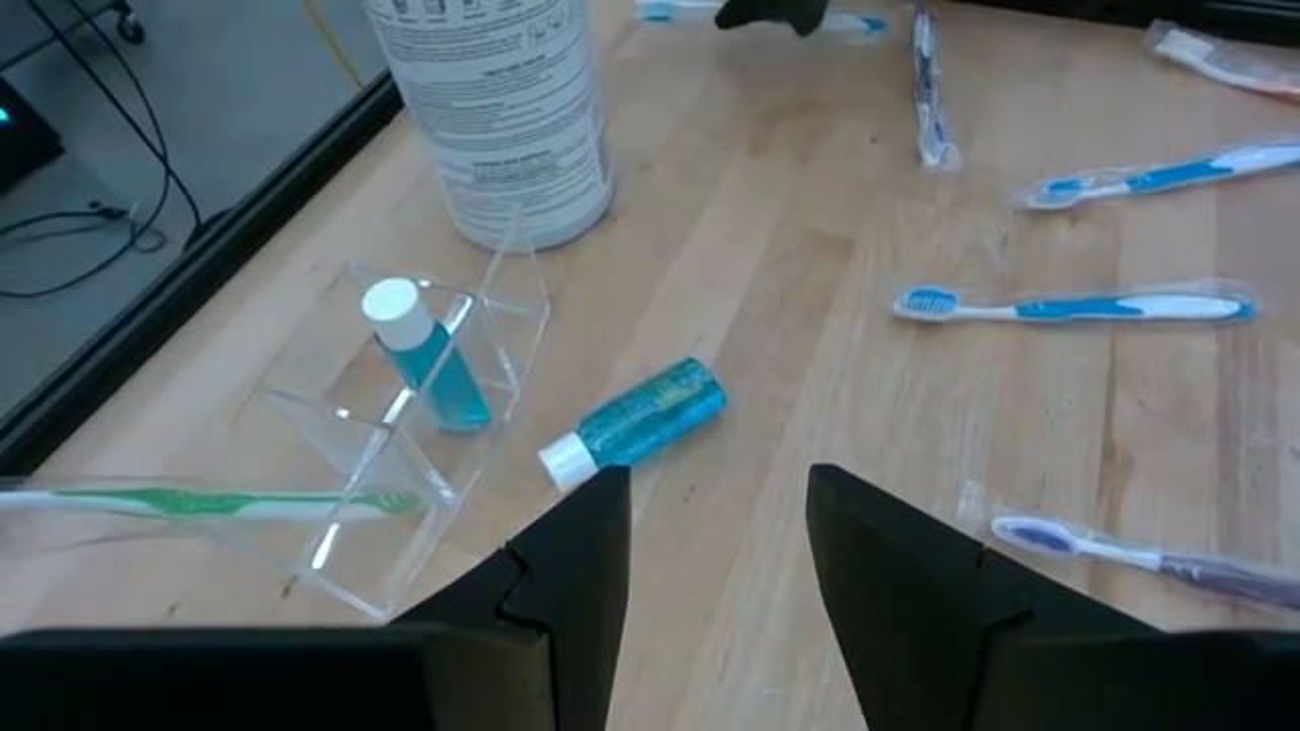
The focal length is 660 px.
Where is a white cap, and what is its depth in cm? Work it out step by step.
Location: (395, 311)
Opposite edges: (381, 281), (414, 348)
Size in pixels = sqrt((414 - 381)^2 + (348 - 281)^2) = 75 px
Actual size: about 3.0 cm
Distance from the camera = focal length * actual size / size in pixels = 660 * 3.0 / 75 = 26.4 cm
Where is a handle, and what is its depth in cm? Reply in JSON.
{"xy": [1215, 575], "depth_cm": 26.4}
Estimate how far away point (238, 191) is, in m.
1.78
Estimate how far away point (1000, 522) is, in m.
0.28
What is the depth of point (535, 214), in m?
0.37
